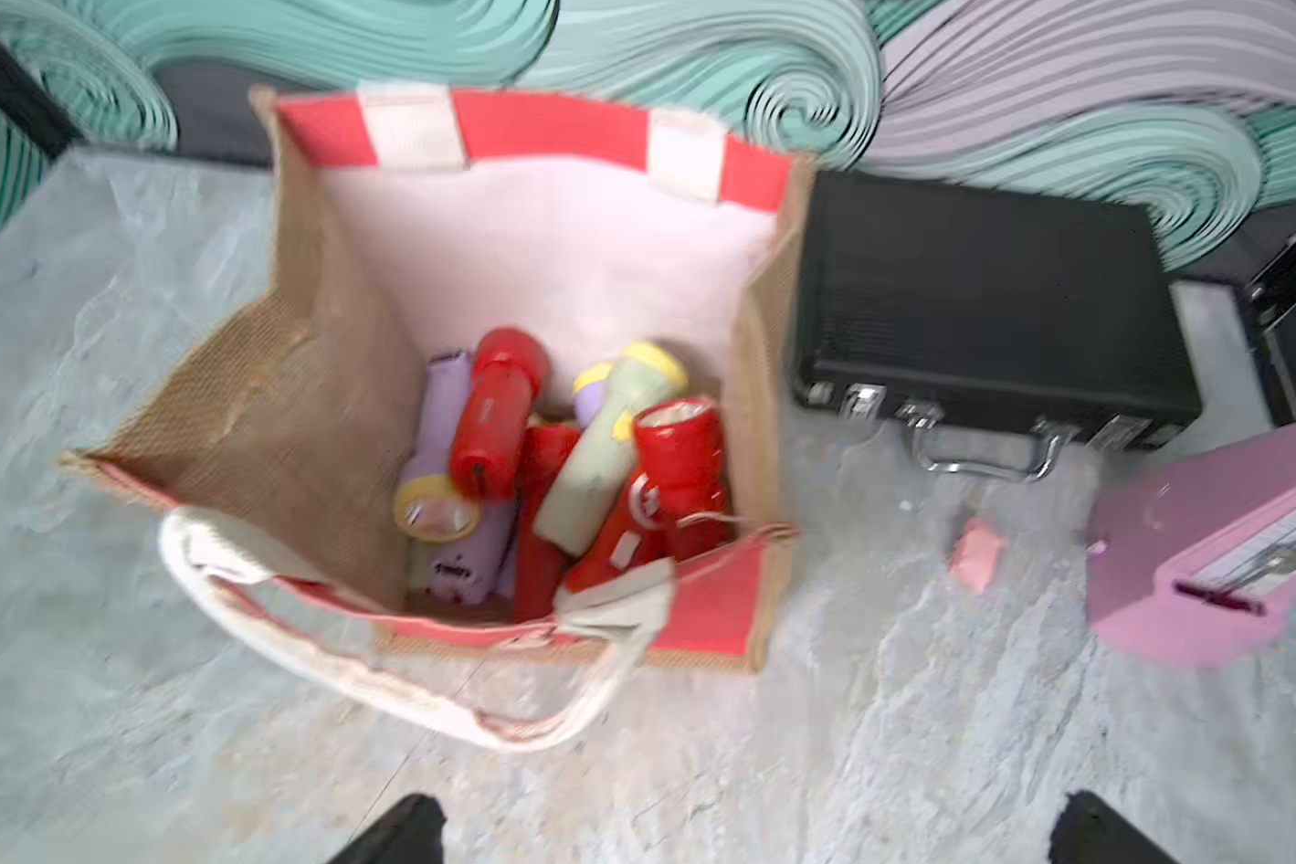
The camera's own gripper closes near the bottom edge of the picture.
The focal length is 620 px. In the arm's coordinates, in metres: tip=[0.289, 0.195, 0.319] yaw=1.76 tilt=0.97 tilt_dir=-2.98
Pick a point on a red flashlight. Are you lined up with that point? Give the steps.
Red flashlight: at (509, 353)
Where the gripper would land if lowered vertically: (710, 839)
Gap right in the image ~ -0.139 m
Gap up in the image ~ 0.254 m
Image right, in the arm's axes = (cos(yaw), sin(yaw)) = (cos(1.76), sin(1.76)) = (-0.188, 0.982)
Image up, in the arm's axes = (-sin(yaw), cos(yaw)) = (-0.982, -0.188)
Move = gap right * image right + gap up * image up = -0.139 * (-0.188, 0.982) + 0.254 * (-0.982, -0.188) = (-0.223, -0.184) m
Target = tip + move = (0.289, 0.195) + (-0.223, -0.184) = (0.066, 0.011) m
Length of the move = sqrt((-0.223)**2 + (-0.184)**2) = 0.289 m
Lined up (within 0.02 m)? 0.289 >= 0.02, so no
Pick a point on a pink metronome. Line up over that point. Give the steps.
Pink metronome: at (1215, 540)
Where the gripper would land if lowered vertically: (710, 839)
Gap right in the image ~ 0.284 m
Gap up in the image ~ 0.144 m
Image right, in the arm's axes = (cos(yaw), sin(yaw)) = (cos(1.76), sin(1.76)) = (-0.188, 0.982)
Image up, in the arm's axes = (-sin(yaw), cos(yaw)) = (-0.982, -0.188)
Move = gap right * image right + gap up * image up = 0.284 * (-0.188, 0.982) + 0.144 * (-0.982, -0.188) = (-0.195, 0.252) m
Target = tip + move = (0.289, 0.195) + (-0.195, 0.252) = (0.094, 0.447) m
Length of the move = sqrt((-0.195)**2 + 0.252**2) = 0.319 m
Lined up already (within 0.02 m)? 0.319 >= 0.02, so no
